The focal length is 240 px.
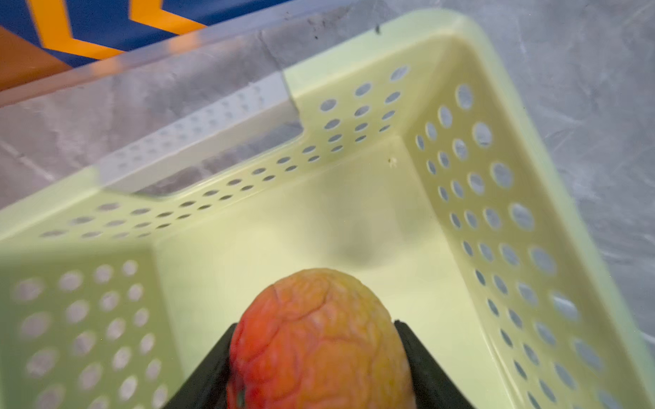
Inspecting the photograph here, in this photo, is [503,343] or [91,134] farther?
[91,134]

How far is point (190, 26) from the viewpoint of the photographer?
8.01 inches

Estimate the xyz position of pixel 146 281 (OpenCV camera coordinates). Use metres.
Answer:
(-0.120, 0.047, 0.153)

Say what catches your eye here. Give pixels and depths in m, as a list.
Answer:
- pale green basket (503, 213): 0.095 m

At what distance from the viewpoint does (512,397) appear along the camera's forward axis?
141 millimetres

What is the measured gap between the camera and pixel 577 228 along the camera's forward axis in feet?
0.243

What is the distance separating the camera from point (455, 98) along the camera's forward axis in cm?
9.7

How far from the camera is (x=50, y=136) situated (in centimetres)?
19.1

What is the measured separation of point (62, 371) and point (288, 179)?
0.450 ft

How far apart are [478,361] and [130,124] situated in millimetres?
289

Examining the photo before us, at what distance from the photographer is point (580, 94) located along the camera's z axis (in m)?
0.153

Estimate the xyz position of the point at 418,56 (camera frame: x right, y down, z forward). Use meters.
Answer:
(0.033, -0.051, 0.088)

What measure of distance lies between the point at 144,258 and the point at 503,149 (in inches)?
8.03

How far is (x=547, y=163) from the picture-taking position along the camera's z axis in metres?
0.076

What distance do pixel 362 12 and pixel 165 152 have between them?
0.165 meters

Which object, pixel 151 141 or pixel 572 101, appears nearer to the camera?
pixel 151 141

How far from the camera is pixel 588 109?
152mm

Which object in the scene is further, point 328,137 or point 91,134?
point 91,134
